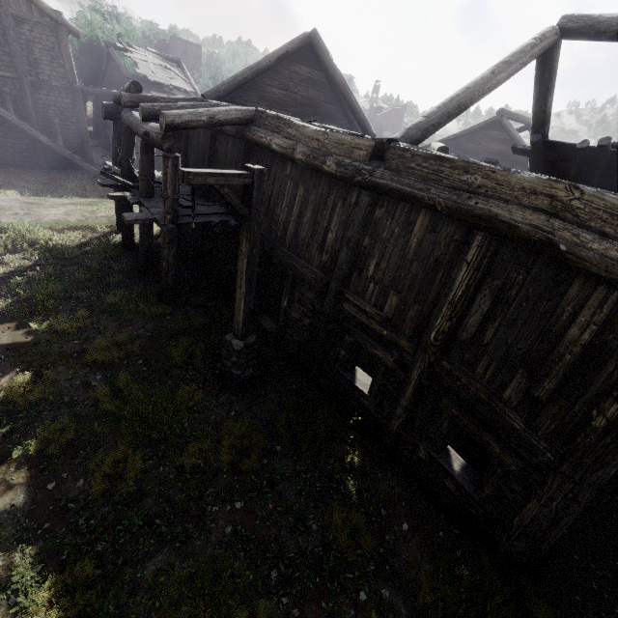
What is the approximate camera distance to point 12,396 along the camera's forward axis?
5.96 m

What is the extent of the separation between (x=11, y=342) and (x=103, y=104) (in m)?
9.37

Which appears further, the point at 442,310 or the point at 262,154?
the point at 262,154

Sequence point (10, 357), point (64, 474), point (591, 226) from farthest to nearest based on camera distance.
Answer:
1. point (10, 357)
2. point (64, 474)
3. point (591, 226)

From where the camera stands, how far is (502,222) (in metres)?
4.27

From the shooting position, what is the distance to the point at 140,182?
385 inches

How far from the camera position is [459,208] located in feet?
15.4

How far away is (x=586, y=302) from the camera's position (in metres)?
3.79

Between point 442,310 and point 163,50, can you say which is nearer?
point 442,310

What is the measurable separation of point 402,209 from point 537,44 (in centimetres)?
538

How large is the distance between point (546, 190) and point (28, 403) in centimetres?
927

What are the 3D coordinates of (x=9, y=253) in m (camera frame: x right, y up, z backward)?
(-10.48, 1.94, -10.80)

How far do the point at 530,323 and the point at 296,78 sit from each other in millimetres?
14047

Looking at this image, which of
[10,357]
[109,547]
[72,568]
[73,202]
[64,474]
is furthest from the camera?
[73,202]

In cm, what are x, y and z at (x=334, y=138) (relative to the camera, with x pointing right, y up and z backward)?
(53, 355, -645)

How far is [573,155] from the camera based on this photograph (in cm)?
927

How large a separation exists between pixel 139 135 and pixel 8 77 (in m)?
16.4

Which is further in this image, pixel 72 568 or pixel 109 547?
pixel 109 547

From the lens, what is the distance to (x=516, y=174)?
13.6 feet

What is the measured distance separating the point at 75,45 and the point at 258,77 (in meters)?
22.6

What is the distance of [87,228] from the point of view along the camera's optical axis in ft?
46.0

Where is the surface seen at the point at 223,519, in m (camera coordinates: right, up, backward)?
(-1.35, -3.34, -4.89)

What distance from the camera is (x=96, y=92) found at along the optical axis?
72.0ft
